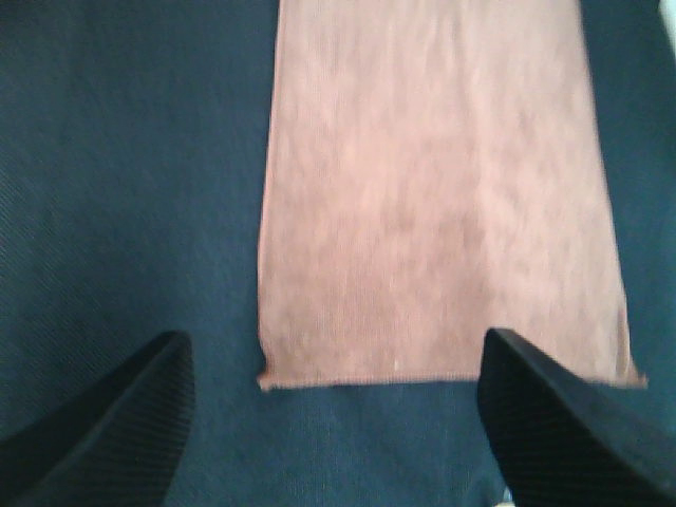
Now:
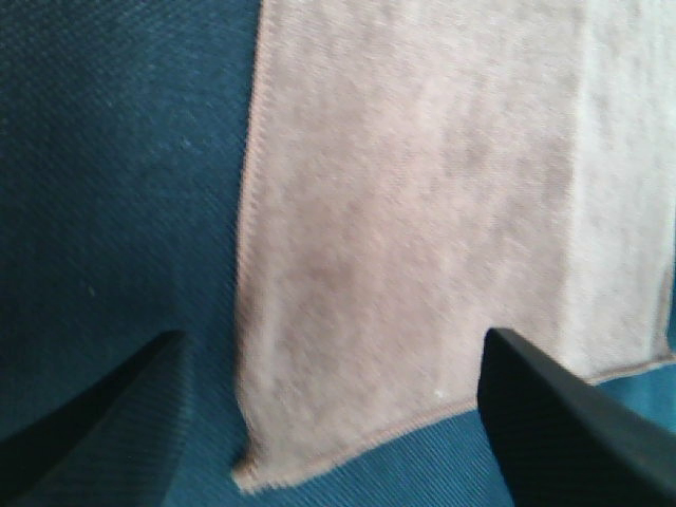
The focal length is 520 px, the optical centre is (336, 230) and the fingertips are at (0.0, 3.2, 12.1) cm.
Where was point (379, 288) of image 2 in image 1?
[345, 295]
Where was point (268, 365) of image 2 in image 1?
[276, 325]
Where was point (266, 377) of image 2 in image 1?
[275, 331]
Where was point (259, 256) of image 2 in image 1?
[269, 268]
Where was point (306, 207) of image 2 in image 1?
[295, 246]
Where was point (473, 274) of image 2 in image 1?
[414, 292]
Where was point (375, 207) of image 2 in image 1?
[338, 250]
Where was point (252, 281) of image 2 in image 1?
[266, 280]
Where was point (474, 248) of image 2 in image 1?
[413, 277]
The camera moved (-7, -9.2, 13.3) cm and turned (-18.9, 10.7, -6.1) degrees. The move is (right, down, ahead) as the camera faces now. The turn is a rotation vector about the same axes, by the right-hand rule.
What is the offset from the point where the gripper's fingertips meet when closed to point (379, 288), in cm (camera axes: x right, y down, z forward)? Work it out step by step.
Same point in image 1: (345, 295)
Lens distortion: small
Corrected for the turn = (345, 295) rotated by (18.9, -10.7, 6.1) degrees = (248, 116)
Shift in y = 116 - 288 = -172 px
Pixels from centre = 116 - 230 = -114 px
Depth = (focal length * move down - pixels from centre * move ahead) / shift = (520 * (-9.2) - (-114) * 13.3) / (-172) = (-4784 - (-1516.2)) / (-172) = -3267.8 / (-172) = 19.0 cm
Right of the camera = (x - centre x) * depth / focal length = (379 - 336) * 19.0 / 520 = 1.6 cm
Down from the camera = (y - centre y) * depth / focal length = (288 - 230) * 19.0 / 520 = 2.1 cm
Offset = (right, down, depth) - fingertips = (1.6, 2.1, 19.0) - (0.0, 3.2, 12.1) = (1.6, -1.1, 6.9) cm
Would the fingertips close on that exact spot? no
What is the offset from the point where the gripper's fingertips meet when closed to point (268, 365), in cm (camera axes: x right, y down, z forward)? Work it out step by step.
Same point in image 1: (276, 325)
Lens distortion: small
Corrected for the turn = (276, 325) rotated by (18.9, -10.7, 6.1) degrees = (173, 139)
Shift in y = 139 - 365 = -226 px
Pixels from centre = 139 - 230 = -91 px
Depth = (focal length * move down - pixels from centre * move ahead) / shift = (520 * (-9.2) - (-91) * 13.3) / (-226) = (-4784 - (-1210.3)) / (-226) = -3573.7 / (-226) = 15.8 cm
Right of the camera = (x - centre x) * depth / focal length = (268 - 336) * 15.8 / 520 = -2.1 cm
Down from the camera = (y - centre y) * depth / focal length = (365 - 230) * 15.8 / 520 = 4.1 cm
Offset = (right, down, depth) - fingertips = (-2.1, 4.1, 15.8) - (0.0, 3.2, 12.1) = (-2.1, 0.9, 3.7) cm
Would the fingertips close on that exact spot? no
